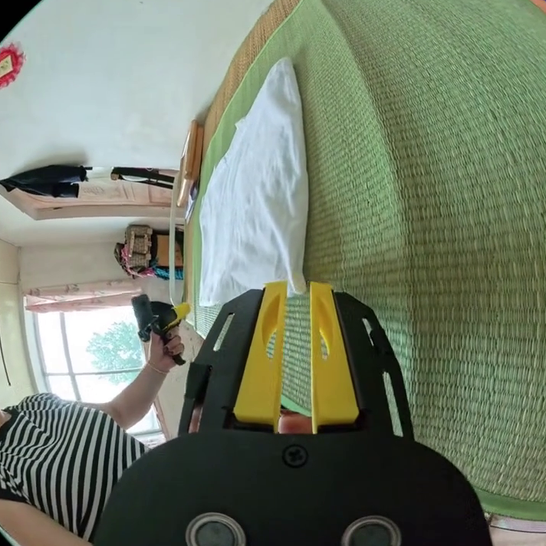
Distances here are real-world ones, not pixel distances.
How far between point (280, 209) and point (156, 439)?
14.952 feet

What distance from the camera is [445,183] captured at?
0.335 ft

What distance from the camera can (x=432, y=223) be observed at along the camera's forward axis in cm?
11.1

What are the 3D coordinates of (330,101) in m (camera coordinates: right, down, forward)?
(0.059, -0.196, 0.196)

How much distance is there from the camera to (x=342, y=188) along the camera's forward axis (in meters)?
0.187

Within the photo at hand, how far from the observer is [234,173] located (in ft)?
1.528

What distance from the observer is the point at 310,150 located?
0.230 m

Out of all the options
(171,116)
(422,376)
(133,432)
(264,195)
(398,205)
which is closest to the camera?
(422,376)

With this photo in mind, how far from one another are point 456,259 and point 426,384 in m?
0.082

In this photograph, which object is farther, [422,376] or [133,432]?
[133,432]

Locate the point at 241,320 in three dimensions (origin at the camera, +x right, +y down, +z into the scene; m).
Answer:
(-0.014, 0.020, 0.092)

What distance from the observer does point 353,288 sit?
172 millimetres

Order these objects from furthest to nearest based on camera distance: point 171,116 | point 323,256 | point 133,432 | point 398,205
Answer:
point 133,432, point 171,116, point 323,256, point 398,205

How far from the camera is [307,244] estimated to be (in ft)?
0.767

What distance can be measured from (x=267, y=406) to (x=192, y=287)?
3.307 ft

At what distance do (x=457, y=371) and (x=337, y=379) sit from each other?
0.094m

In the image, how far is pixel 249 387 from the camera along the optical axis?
0.215ft

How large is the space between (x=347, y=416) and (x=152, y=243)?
2915mm

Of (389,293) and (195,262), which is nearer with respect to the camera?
(389,293)

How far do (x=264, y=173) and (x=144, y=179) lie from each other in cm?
150.0

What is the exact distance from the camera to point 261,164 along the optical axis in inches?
12.80

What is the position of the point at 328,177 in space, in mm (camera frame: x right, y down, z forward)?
(55, -98, 204)

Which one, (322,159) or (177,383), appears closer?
(322,159)
